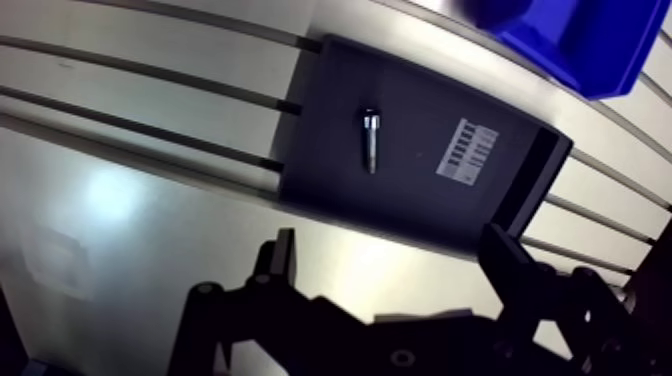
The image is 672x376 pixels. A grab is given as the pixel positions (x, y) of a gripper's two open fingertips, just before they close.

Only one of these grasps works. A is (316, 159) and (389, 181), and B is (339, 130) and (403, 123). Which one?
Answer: B

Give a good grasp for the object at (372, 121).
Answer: [[370, 89], [372, 187]]

